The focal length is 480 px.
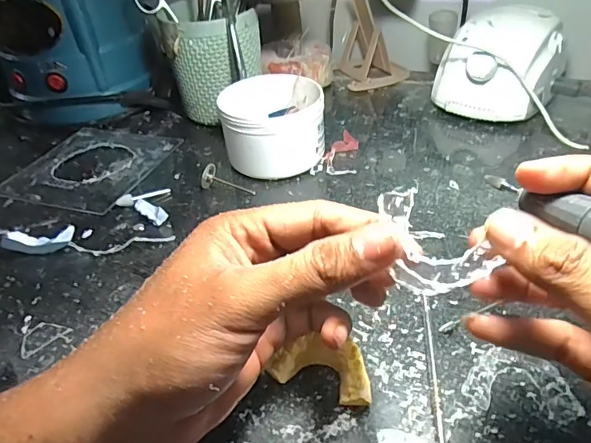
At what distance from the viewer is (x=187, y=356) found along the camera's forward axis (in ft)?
0.554

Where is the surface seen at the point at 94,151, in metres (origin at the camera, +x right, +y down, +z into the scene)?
(-0.200, -0.070, 0.485)

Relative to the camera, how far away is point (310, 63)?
21.67 inches

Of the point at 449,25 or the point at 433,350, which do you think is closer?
the point at 433,350

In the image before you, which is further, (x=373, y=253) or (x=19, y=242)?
(x=19, y=242)

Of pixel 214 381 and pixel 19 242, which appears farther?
pixel 19 242

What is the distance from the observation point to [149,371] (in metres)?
0.168

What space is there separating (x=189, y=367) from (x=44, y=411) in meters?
0.053

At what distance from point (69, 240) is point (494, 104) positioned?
39.2 cm

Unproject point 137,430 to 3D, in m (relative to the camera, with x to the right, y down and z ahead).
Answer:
(-0.058, 0.077, 0.178)

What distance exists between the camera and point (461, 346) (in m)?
0.274

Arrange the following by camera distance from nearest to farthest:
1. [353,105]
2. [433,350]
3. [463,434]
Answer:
[463,434] < [433,350] < [353,105]

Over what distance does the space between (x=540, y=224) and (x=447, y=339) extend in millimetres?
126

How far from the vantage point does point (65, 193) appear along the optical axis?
43.1cm

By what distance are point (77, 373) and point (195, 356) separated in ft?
0.146

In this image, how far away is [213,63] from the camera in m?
0.467

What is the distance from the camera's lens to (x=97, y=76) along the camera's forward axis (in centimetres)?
51.4

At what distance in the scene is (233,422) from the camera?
0.819 feet

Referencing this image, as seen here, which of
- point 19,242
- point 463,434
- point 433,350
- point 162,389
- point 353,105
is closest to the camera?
point 162,389

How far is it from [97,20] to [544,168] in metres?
0.468

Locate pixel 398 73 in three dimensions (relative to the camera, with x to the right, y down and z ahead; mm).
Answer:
(125, -178, 574)

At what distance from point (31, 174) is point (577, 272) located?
46.4 cm

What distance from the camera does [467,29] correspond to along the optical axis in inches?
18.69
